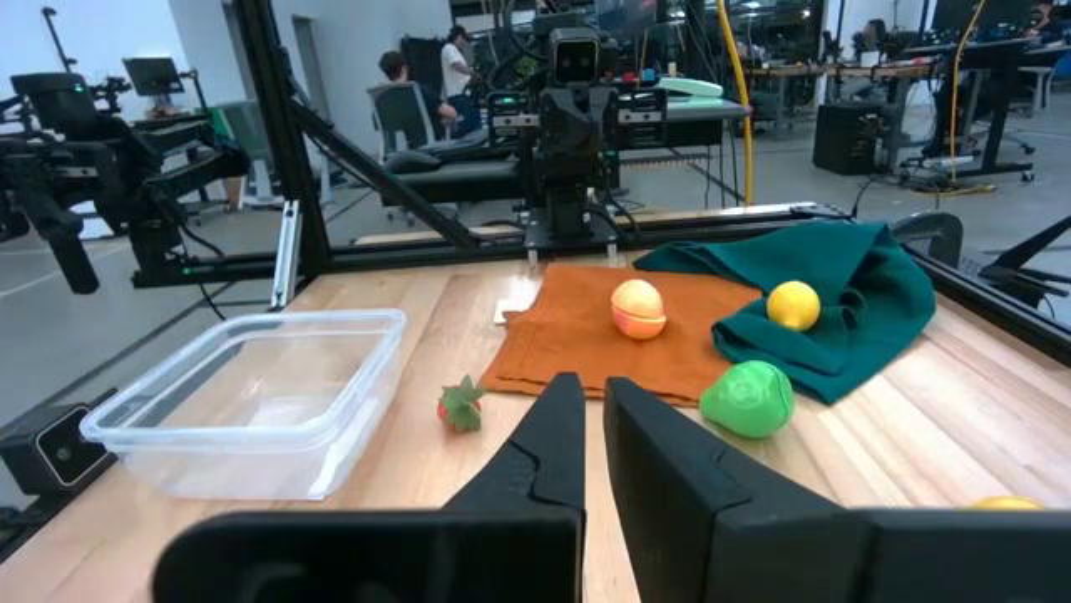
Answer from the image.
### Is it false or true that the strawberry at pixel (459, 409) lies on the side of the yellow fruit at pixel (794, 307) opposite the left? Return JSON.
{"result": "false"}

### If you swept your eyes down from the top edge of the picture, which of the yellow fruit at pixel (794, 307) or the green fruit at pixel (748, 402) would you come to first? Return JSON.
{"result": "the yellow fruit"}

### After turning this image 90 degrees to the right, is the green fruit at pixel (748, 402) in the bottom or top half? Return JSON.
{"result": "bottom"}

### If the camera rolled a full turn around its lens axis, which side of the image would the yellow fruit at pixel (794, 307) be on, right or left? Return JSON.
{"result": "right"}

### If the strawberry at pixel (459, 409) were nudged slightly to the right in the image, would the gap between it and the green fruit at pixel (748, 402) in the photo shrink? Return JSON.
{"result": "yes"}

